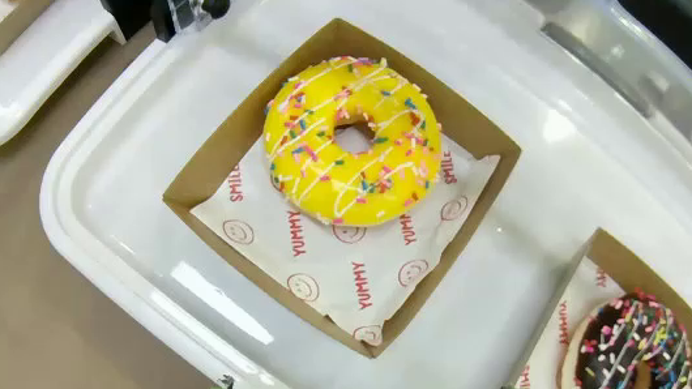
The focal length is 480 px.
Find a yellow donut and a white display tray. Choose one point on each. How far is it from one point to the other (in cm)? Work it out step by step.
Yellow donut: at (344, 187), depth ~ 22.5 cm
White display tray: at (596, 165), depth ~ 28.2 cm
Difference in the image plane ~ 16.9 cm
Depth difference = 28.2 - 22.5 = 5.7 cm
Total distance = sqrt(difference in the image plane**2 + depth difference**2) = sqrt(16.9**2 + 5.7**2) = 17.8 cm
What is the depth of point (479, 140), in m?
0.26
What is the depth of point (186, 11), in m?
0.22
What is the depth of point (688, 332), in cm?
24.6
